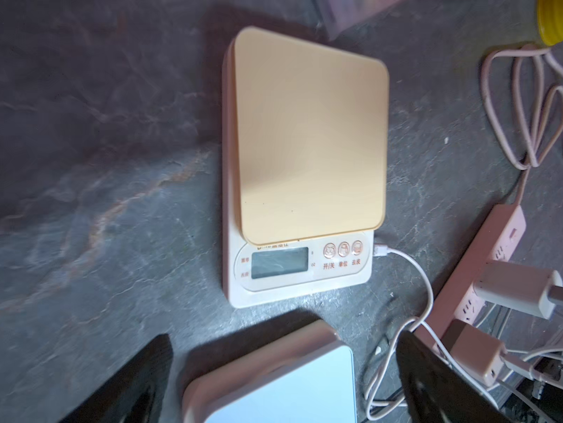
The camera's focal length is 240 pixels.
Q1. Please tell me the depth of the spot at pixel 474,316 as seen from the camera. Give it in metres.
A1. Roughly 0.289 metres

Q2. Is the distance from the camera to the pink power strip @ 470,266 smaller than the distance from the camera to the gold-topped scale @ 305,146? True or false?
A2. False

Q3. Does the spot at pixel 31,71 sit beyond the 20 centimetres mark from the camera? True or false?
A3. False

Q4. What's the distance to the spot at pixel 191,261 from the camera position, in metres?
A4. Roughly 0.170 metres

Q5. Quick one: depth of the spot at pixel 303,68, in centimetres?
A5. Roughly 15.5 centimetres

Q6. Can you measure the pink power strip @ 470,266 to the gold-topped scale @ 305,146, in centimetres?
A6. Roughly 27.7 centimetres

